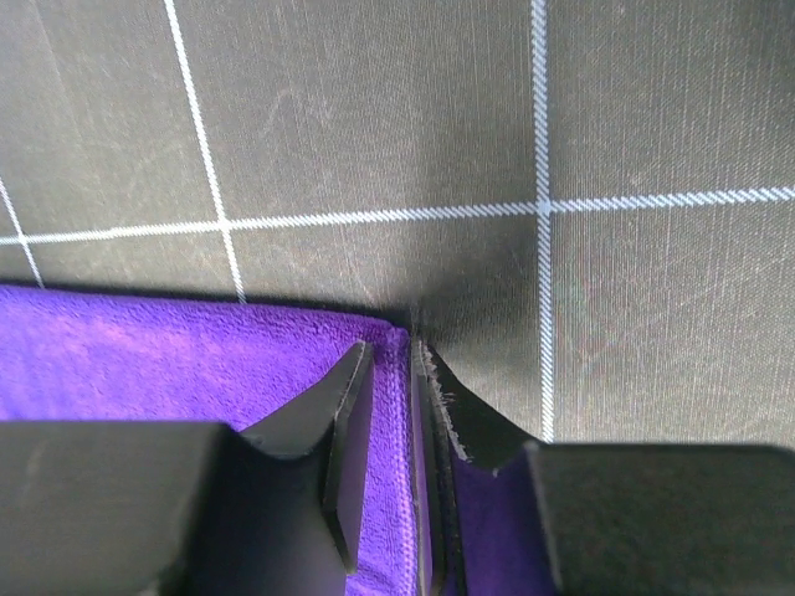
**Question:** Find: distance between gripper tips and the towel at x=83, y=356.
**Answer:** 14.7 centimetres

